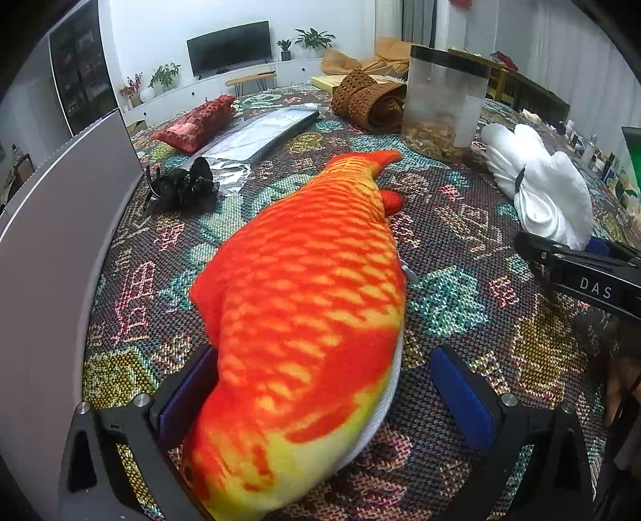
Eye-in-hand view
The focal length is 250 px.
- Give me the range from the camera to the silver foil bag at (256,136).
- 0.223m.
- What is the distance between the camera and the red pouch at (196,124)?
- 0.226m.
- Need the farther of the spot at pixel (136,412) and the black clip at (184,184) from the camera.
- The black clip at (184,184).
- Looking at this photo, what's the depth of the brown knit roll at (368,100)?
- 0.209m.
- How far off is the patterned tablecloth at (460,304) from whoever took this picture?
- 0.117m.
